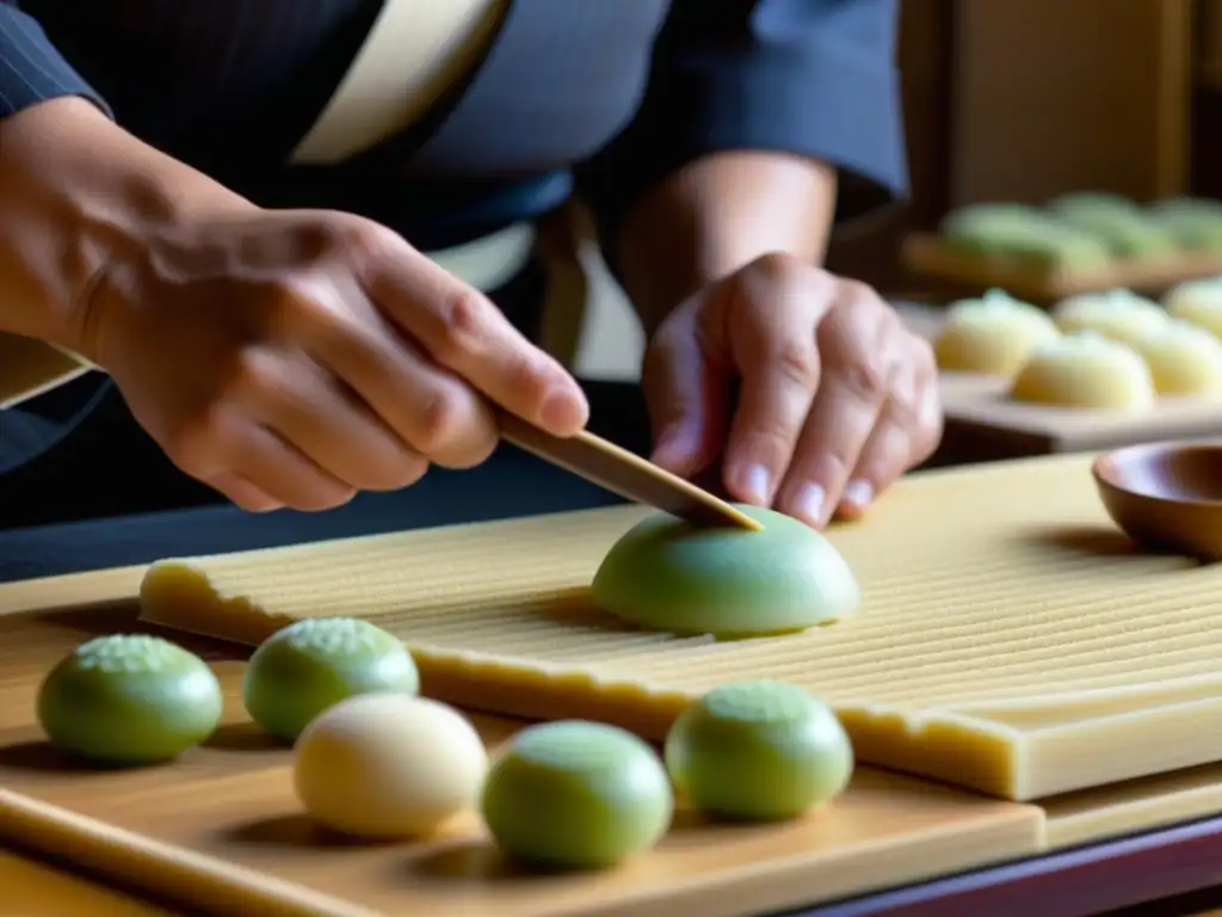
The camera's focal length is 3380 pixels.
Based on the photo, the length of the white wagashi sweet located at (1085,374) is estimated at 2.3 inches.
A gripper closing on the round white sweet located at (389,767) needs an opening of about 1.8 inches.
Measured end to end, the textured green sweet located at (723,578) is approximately 2.9 inches.
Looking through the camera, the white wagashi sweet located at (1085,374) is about 56.9 inches away.
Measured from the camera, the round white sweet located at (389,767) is 30.7 inches away.
